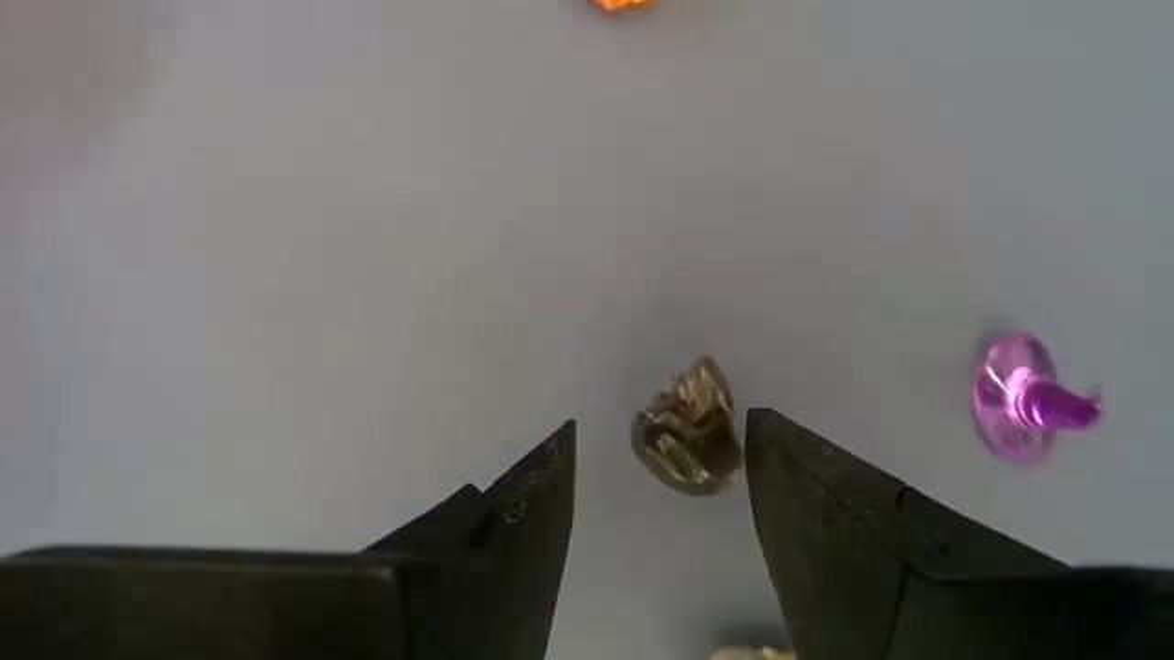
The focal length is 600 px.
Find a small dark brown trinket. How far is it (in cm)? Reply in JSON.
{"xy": [688, 426], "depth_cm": 11.2}
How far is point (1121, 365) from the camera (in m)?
0.109
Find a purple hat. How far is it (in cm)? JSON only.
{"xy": [1028, 393], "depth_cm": 10.8}
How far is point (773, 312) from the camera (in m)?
0.117
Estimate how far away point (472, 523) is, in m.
0.064
